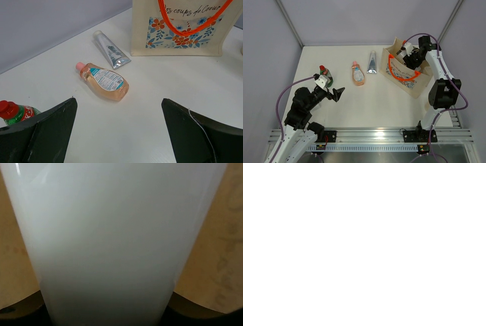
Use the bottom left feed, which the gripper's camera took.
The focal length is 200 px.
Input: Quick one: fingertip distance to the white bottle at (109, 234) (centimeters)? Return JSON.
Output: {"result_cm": 9.9}
